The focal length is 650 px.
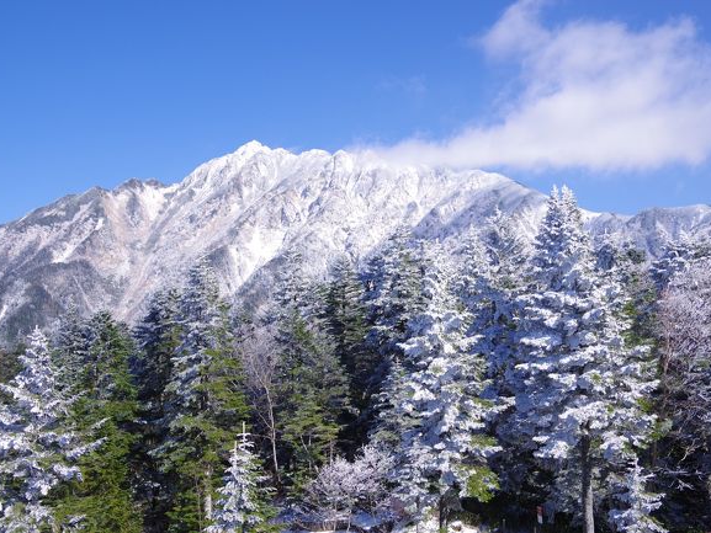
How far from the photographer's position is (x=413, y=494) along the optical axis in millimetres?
26554

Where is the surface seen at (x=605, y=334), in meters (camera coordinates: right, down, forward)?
(10.02, 2.72, 25.71)

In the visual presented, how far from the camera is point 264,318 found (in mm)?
61292

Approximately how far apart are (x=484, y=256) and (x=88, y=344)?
3062 cm

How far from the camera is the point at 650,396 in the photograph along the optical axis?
3011 centimetres

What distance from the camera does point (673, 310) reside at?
1329 inches

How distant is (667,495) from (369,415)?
1843 cm

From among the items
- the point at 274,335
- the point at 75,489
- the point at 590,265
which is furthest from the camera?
the point at 274,335

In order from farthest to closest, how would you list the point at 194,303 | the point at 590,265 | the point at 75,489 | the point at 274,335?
the point at 274,335 → the point at 194,303 → the point at 75,489 → the point at 590,265

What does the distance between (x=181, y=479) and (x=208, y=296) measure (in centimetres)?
1019

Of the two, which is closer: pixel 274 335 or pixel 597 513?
pixel 597 513

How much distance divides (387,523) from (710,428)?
17.1m

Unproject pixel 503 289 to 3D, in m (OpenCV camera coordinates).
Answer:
(8.19, 1.30, 35.67)

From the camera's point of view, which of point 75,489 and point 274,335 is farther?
point 274,335

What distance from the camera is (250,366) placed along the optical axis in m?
43.5

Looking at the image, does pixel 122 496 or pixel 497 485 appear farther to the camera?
pixel 122 496

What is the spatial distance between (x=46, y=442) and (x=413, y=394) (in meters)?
16.7

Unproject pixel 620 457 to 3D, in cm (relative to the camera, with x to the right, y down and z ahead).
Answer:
(1095, 790, 2652)

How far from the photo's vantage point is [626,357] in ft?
94.0

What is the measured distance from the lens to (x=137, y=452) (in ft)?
137

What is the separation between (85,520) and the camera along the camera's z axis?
99.7ft

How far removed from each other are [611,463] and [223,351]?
68.8 feet

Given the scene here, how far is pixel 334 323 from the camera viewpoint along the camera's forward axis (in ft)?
168
